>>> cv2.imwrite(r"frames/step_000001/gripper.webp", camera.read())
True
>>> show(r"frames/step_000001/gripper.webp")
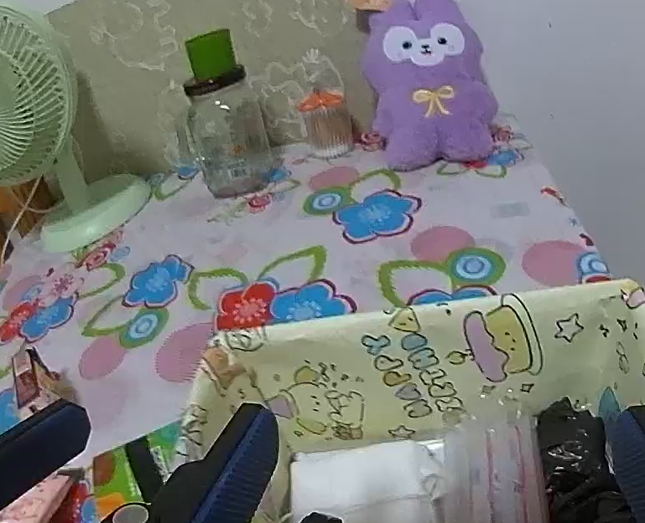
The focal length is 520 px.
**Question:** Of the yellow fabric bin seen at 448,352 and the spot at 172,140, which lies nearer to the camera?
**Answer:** The yellow fabric bin seen at 448,352

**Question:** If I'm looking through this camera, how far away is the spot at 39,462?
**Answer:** Approximately 131 millimeters

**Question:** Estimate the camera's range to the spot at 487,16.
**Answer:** Approximately 581 millimeters

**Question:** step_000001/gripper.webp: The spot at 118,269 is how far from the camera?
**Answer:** Approximately 526 millimeters

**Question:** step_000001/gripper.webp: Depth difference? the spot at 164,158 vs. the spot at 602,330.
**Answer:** Approximately 522 millimeters

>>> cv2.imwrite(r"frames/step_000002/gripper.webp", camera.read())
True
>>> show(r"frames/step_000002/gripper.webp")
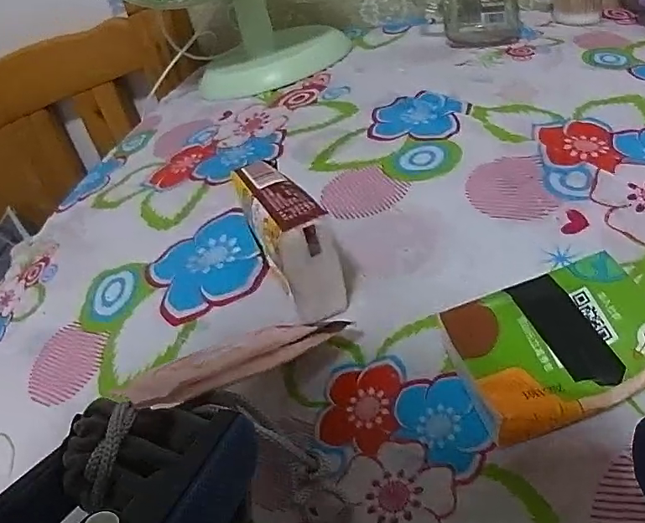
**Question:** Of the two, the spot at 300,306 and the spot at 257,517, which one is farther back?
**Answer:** The spot at 300,306

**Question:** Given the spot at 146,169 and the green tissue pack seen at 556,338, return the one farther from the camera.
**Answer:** The spot at 146,169

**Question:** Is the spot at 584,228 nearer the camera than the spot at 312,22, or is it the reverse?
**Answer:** The spot at 584,228

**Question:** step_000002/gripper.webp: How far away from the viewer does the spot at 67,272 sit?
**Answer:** Approximately 331 millimeters

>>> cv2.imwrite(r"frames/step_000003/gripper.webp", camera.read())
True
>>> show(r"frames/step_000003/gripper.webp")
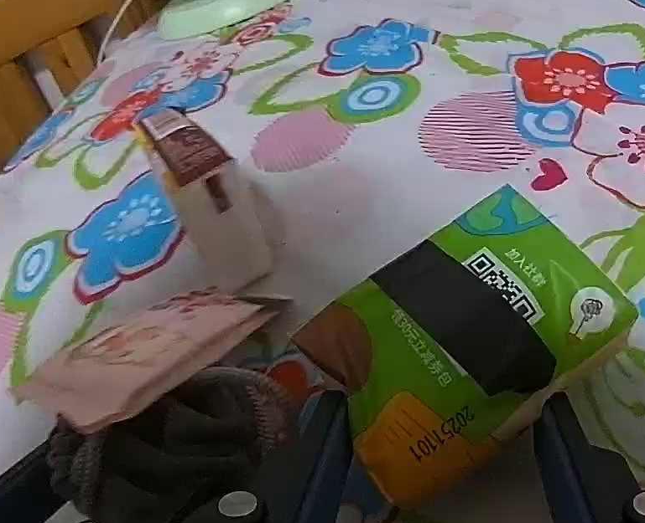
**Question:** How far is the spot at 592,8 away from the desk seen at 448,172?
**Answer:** Approximately 196 millimeters

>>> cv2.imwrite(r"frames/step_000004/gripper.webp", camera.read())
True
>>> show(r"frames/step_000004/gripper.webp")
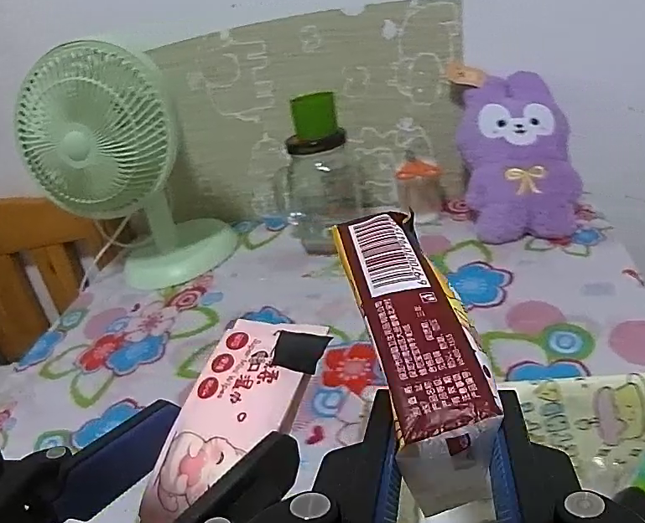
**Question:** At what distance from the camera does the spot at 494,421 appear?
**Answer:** Approximately 93 millimeters

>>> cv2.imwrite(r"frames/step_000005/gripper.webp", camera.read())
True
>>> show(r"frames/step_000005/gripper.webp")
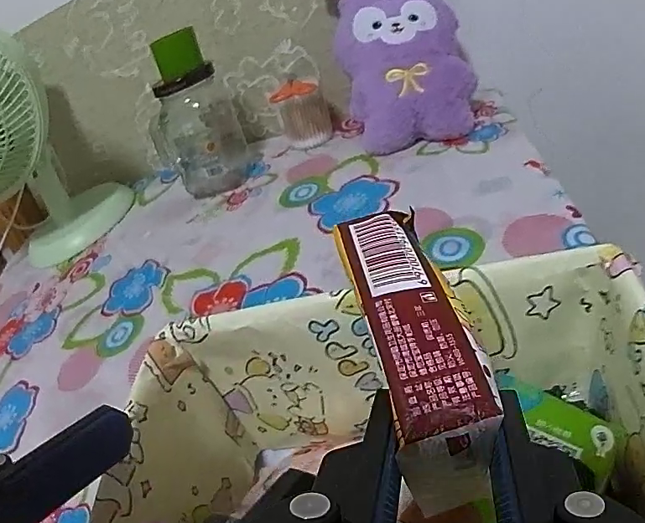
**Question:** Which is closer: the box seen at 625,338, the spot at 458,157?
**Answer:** The box seen at 625,338

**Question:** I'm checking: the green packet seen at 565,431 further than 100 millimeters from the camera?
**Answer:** Yep

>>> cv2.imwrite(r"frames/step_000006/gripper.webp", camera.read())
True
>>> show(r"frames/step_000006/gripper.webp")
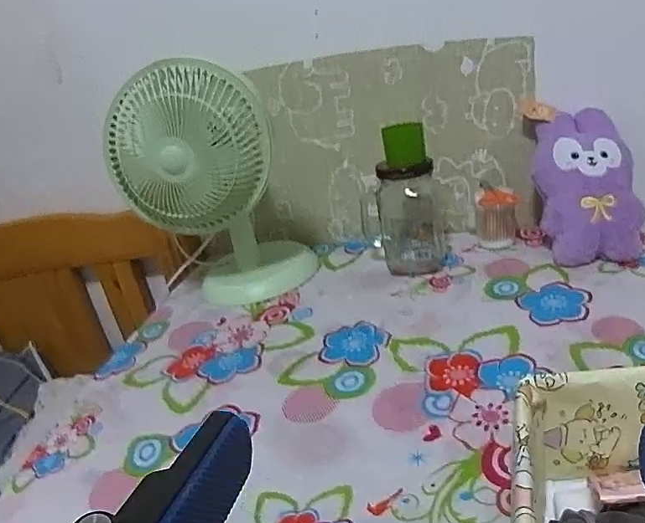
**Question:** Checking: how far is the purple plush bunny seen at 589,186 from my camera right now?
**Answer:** Approximately 561 millimeters

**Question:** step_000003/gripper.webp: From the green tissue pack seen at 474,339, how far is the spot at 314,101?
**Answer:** Approximately 198 millimeters

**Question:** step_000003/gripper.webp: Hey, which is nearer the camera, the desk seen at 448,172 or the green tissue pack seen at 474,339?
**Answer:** The green tissue pack

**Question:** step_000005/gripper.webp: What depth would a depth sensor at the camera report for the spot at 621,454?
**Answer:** Approximately 156 millimeters

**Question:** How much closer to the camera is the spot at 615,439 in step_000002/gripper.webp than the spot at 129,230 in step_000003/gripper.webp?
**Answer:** 99 millimeters

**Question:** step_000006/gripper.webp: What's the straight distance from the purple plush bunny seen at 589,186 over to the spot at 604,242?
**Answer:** Approximately 72 millimeters

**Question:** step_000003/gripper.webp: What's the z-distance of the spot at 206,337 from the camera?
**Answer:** Approximately 132 millimeters

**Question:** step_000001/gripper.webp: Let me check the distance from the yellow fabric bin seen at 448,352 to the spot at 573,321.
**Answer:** Approximately 57 millimeters

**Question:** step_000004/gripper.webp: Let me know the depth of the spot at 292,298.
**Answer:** Approximately 549 millimeters

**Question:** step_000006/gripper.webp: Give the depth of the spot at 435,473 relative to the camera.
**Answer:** Approximately 344 millimeters

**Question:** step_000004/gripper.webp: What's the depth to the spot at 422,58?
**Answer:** Approximately 627 millimeters

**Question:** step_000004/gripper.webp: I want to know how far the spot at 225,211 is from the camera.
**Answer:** Approximately 788 millimeters

